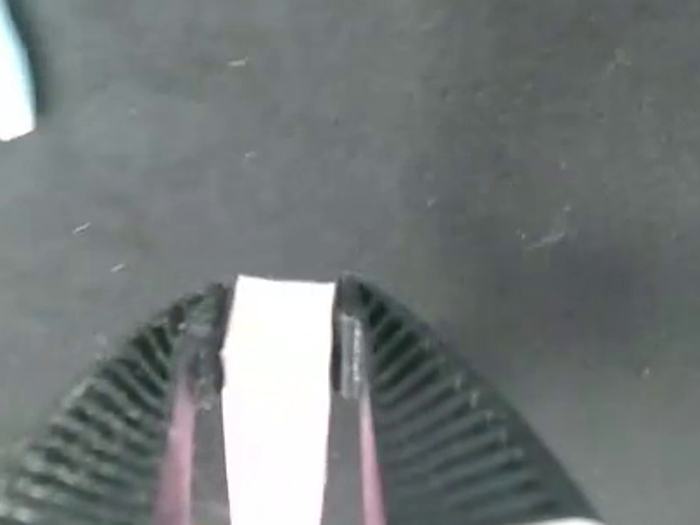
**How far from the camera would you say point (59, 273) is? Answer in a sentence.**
Measured from the camera, point (59, 273) is 8.1 in away.

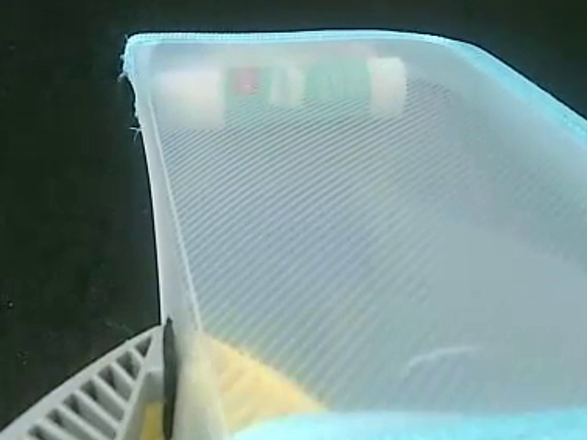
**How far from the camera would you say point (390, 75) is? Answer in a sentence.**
Measured from the camera, point (390, 75) is 10.8 in away.

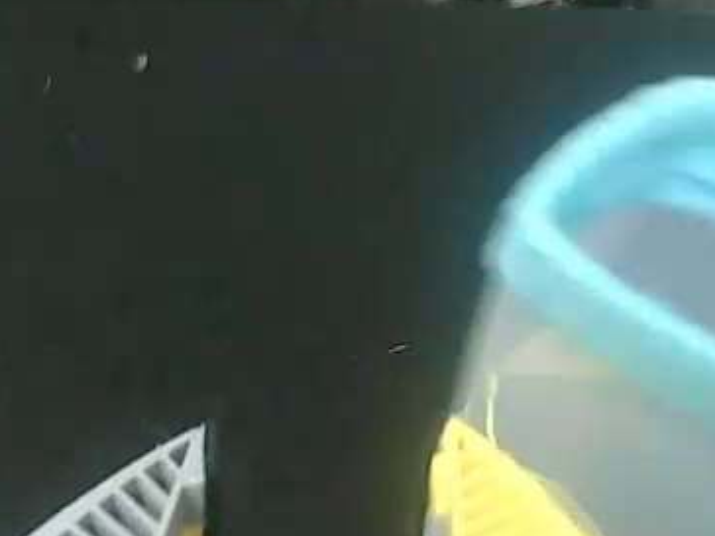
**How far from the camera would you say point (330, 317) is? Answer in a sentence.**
Measured from the camera, point (330, 317) is 13.5 in away.

